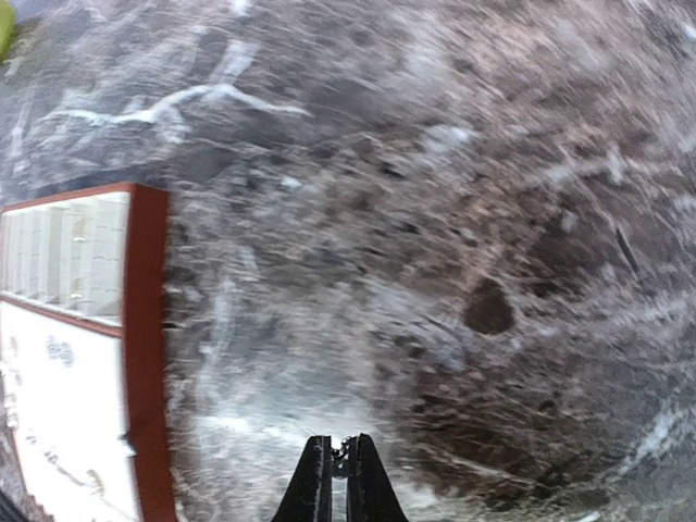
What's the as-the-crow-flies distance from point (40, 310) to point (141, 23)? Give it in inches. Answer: It comes to 6.8 inches.
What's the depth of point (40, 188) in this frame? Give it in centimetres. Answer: 19.5 centimetres.
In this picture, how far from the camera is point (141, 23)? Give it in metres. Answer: Somewhere near 0.169 metres.
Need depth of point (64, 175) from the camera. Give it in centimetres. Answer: Looks like 18.4 centimetres.
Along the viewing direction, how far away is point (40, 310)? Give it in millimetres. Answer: It's 152 millimetres away.
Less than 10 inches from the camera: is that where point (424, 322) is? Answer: yes
